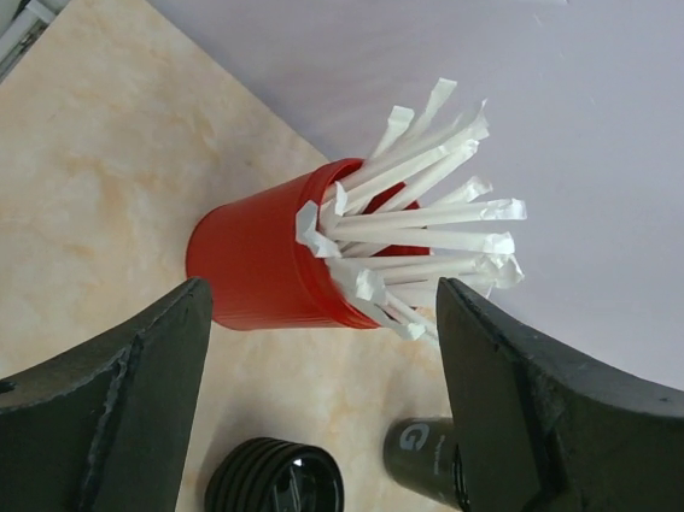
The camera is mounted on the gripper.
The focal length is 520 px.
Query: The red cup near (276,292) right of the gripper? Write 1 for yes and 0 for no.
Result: 0
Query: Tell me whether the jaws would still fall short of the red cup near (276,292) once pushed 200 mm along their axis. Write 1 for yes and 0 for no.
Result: 0
